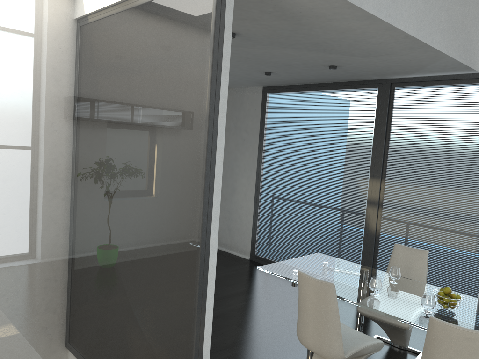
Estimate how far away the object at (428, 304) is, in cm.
289.8
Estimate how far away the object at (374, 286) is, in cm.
318.2
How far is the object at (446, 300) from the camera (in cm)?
298.9
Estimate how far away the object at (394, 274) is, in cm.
351.3
